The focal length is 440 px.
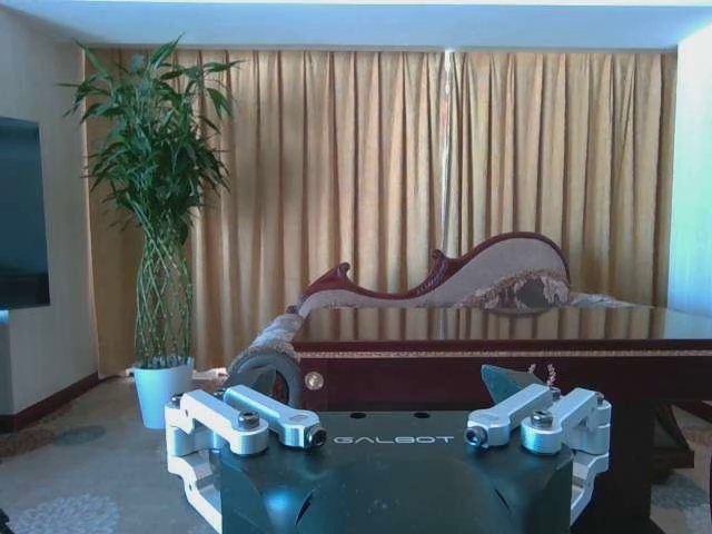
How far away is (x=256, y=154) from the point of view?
10.121 feet

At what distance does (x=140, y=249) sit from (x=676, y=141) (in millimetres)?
3632

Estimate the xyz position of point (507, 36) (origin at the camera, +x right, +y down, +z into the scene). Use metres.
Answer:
(0.916, -1.442, 2.652)

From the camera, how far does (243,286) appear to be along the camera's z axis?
124.24 inches

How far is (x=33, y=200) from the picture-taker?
2.204m

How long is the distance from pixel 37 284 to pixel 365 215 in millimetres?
1982

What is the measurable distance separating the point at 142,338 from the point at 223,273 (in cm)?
87.0

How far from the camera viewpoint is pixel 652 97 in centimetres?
313.3

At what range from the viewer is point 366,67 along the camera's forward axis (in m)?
3.060

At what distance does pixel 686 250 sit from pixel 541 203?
934 millimetres

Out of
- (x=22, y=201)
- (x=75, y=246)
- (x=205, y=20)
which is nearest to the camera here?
(x=22, y=201)

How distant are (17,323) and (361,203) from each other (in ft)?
7.178

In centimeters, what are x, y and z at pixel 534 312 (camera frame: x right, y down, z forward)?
(55.8, 12.4, 137.8)

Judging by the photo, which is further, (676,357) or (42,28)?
(42,28)

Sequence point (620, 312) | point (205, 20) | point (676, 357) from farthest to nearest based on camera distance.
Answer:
point (205, 20), point (620, 312), point (676, 357)

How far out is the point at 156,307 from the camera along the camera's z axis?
239.7 centimetres

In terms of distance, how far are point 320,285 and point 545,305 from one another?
126.0cm

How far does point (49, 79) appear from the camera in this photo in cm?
263.7

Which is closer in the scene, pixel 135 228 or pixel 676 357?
pixel 676 357

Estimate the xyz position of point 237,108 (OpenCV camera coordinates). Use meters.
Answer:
(-0.837, -1.147, 3.048)

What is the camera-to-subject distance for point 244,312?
10.391 feet

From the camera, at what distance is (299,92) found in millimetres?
3063

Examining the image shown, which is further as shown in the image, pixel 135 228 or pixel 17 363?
pixel 135 228
